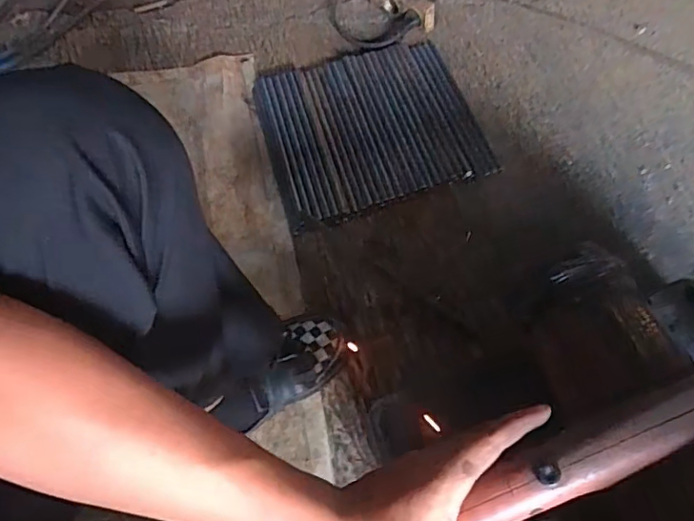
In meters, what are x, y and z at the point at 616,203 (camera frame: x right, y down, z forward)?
(0.399, -0.085, 0.782)

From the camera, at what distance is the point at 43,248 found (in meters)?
0.28

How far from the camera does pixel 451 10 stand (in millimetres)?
977

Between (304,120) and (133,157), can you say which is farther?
(304,120)

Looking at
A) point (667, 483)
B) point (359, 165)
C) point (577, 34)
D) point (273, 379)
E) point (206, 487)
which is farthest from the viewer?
point (577, 34)

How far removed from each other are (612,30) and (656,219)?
391 mm

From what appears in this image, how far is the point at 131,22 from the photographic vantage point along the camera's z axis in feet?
3.37

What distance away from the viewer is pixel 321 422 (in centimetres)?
67.0

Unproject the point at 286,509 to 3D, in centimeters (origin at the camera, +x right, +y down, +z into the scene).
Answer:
(-3.4, 13.8, 30.3)

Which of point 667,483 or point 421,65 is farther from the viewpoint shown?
point 421,65

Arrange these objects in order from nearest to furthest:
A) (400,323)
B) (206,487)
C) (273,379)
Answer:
(206,487) → (273,379) → (400,323)

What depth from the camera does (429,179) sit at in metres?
0.79

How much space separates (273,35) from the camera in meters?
0.97

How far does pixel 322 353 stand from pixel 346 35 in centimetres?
63.0

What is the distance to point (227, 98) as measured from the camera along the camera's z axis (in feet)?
3.00

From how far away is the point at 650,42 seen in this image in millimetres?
916

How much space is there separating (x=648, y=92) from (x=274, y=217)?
0.65 m

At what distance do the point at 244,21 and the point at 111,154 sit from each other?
2.679 ft

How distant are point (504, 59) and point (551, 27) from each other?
0.12 metres

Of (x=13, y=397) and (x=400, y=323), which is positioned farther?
(x=400, y=323)

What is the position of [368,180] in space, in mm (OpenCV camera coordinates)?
(33, -122, 803)

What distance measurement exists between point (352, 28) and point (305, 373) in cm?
67.9

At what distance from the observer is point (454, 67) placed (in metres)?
0.92
